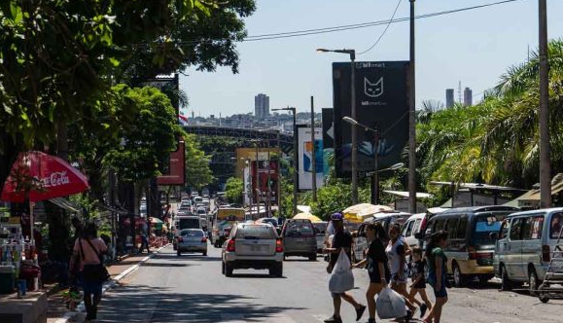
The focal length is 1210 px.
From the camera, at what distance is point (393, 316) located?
64.1 ft

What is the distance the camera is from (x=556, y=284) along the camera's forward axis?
29.8 meters

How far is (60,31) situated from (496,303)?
15488 mm

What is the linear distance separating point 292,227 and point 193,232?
1263 centimetres

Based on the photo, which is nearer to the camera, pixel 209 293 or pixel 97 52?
pixel 97 52

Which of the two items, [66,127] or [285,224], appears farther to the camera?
[285,224]

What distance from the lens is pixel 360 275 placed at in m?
40.6

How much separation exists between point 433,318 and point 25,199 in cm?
981

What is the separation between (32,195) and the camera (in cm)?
2570

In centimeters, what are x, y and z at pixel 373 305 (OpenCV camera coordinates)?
(153, 237, 2008)

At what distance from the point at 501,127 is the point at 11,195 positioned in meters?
17.3

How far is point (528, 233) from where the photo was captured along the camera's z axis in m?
28.6

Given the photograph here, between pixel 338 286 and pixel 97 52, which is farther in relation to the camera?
pixel 338 286

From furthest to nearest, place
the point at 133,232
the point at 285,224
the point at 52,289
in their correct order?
the point at 133,232
the point at 285,224
the point at 52,289

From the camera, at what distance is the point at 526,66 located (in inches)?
1643

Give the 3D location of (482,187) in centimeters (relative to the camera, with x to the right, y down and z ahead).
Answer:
(727, 93, 4386)

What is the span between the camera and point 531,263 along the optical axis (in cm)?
2814

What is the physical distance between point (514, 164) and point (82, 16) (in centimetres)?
3338

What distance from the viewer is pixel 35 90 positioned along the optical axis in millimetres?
12800

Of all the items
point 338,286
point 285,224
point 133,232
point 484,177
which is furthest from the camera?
point 133,232

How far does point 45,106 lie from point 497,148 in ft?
86.9

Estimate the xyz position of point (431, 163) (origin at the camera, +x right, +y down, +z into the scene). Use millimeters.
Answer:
(8022, 129, 65025)

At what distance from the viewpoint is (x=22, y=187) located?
21.5 metres
